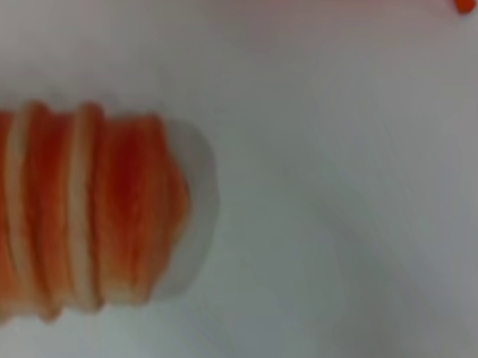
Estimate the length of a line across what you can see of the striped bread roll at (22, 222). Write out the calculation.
Actual size ~ 5.5 cm
Opposite edges: (13, 111), (31, 314)
Size in pixels = sqrt((31 - 13)**2 + (314 - 111)**2) = 204 px
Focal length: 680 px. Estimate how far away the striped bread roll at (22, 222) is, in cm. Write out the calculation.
Depth = focal length * actual size / size in pixels = 680 * 5.5 / 204 = 18.3 cm
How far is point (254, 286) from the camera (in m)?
0.208
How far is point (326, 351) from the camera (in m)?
0.206
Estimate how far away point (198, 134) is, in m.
0.211
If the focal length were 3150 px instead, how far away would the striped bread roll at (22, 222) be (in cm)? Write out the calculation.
Depth = focal length * actual size / size in pixels = 3150 * 5.5 / 204 = 84.9 cm
